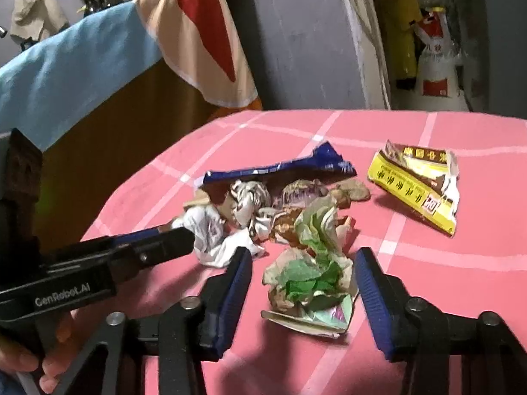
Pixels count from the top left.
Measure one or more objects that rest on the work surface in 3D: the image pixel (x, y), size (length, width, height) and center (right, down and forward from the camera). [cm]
- yellow snack wrapper: [428, 188]; [5.8, 5.0, 3.4]; [10.1, -1.2, 14.3] cm

